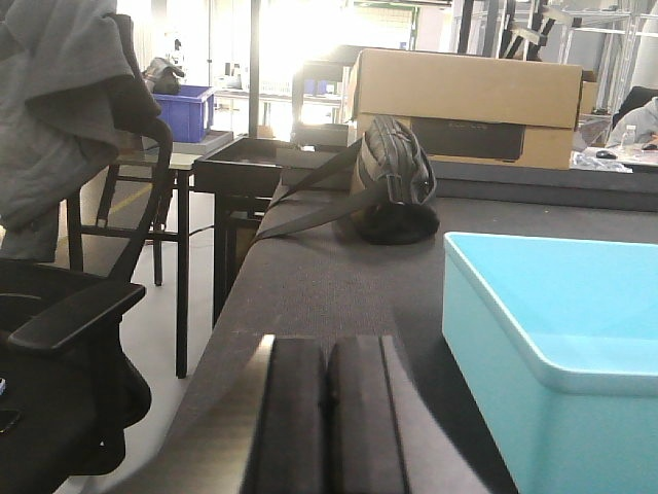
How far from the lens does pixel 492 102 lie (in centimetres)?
106.9

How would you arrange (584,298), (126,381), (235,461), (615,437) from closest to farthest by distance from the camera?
1. (235,461)
2. (615,437)
3. (584,298)
4. (126,381)

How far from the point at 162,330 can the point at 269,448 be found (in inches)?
87.28

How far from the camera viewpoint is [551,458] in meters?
0.262

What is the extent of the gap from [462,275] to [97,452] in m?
0.763

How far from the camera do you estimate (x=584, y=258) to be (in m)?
0.468

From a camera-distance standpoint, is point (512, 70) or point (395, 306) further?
point (512, 70)

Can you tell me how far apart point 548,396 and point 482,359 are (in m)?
0.105

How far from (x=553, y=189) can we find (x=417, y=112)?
328mm

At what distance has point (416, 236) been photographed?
753 millimetres

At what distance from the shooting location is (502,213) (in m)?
0.960

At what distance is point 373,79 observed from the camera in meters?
1.080

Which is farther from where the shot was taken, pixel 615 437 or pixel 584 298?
pixel 584 298

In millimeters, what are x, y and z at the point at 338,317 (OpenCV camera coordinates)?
(21, 91, 497)

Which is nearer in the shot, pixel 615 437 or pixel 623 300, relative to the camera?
pixel 615 437

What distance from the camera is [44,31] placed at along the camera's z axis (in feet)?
3.217

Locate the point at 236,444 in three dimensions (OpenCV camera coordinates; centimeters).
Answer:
(-1.2, 3.3, 7.6)

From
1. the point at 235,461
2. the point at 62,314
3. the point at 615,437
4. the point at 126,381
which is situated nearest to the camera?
the point at 235,461

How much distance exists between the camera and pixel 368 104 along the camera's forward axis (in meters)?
1.095

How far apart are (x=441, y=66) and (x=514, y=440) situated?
0.887 meters

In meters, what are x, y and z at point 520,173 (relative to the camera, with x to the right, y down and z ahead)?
(0.429, -0.108, 1.075)

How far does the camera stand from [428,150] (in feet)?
3.638

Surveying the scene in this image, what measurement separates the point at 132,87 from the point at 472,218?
0.747 metres
